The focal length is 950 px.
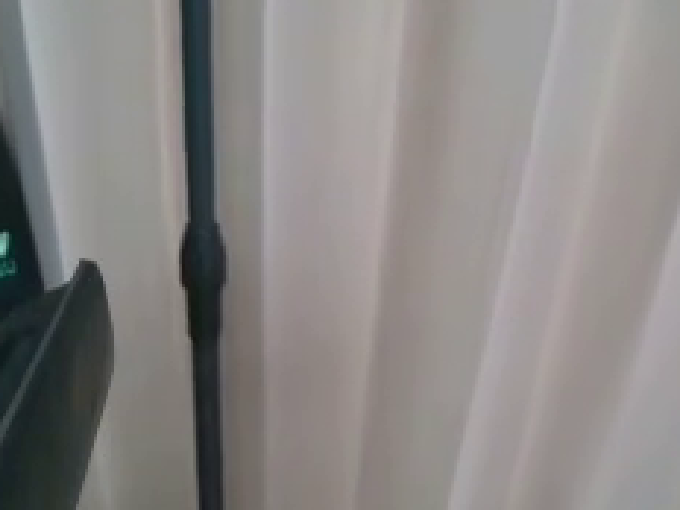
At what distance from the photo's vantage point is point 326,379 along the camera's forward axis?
3.395 ft

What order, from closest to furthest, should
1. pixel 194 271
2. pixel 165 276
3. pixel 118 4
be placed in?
pixel 194 271 → pixel 118 4 → pixel 165 276

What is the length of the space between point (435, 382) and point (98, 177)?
15.77 inches

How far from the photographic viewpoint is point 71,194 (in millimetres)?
885

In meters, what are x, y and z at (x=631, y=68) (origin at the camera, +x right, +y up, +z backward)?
(0.245, 0.155, -0.804)

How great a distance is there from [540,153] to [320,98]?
19.7cm

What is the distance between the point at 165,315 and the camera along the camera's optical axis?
101.2 cm

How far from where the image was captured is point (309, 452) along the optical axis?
3.519ft

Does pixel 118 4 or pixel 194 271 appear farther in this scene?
pixel 118 4

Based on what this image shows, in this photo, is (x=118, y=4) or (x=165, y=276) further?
(x=165, y=276)

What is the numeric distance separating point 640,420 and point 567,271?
214 millimetres

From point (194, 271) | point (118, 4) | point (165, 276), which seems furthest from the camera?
point (165, 276)

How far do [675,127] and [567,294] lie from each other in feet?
0.670

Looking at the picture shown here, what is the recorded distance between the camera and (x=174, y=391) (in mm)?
1070

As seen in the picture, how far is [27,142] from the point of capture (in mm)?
862

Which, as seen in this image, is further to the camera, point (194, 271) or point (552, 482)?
point (552, 482)

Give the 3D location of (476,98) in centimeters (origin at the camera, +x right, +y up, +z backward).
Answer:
(11.8, 13.4, -83.5)

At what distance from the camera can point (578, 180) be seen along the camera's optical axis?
0.867 meters

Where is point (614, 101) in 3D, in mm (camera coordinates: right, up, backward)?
(235, 131, -821)

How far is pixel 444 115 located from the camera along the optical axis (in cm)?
86.1

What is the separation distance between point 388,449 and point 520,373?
7.99 inches

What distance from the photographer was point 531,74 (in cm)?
79.6

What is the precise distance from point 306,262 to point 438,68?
223 millimetres
